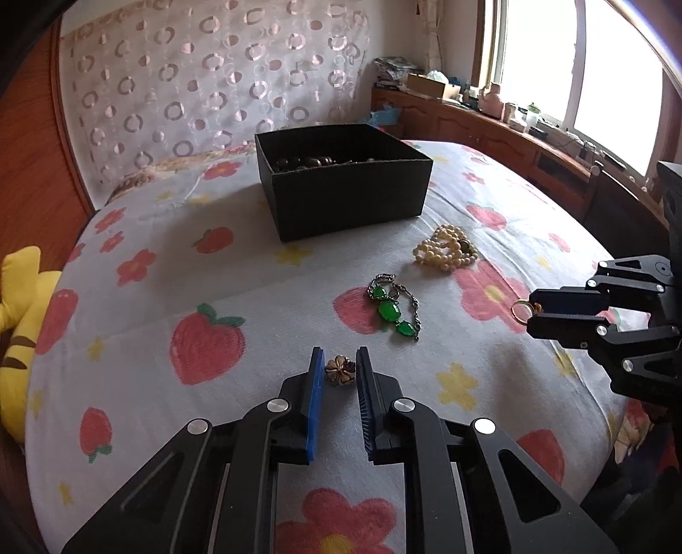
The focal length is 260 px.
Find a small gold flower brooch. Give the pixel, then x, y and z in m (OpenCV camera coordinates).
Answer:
(340,370), at (0.000, 0.039, 0.124)

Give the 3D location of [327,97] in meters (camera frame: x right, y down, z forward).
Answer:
(-0.107, -1.529, 1.674)

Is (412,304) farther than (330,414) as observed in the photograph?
Yes

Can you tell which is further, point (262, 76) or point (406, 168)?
point (262, 76)

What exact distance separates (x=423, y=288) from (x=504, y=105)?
176.1cm

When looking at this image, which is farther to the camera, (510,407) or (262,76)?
(262,76)

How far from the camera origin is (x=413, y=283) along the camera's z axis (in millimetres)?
171

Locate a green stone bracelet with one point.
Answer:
[394,311]

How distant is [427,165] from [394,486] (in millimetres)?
212

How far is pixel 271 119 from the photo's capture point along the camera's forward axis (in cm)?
166.1

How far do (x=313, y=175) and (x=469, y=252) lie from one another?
133mm

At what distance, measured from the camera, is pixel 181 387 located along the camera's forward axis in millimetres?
115

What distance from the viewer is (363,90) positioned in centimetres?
173.5

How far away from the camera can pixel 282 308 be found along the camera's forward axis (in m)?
0.154

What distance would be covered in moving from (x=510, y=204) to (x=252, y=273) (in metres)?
0.307

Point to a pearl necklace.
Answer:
(448, 255)

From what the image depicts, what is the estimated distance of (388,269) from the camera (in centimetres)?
17.9

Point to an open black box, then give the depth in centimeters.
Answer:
(341,200), 18.3 centimeters

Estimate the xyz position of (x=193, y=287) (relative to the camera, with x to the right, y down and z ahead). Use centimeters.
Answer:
(-10.2, -0.1, 16.3)

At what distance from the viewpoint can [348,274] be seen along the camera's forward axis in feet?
0.574

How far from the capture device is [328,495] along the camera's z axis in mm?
87

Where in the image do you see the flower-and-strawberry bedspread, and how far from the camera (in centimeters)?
(205, 298), 15.7 centimeters

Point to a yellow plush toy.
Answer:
[21, 315]
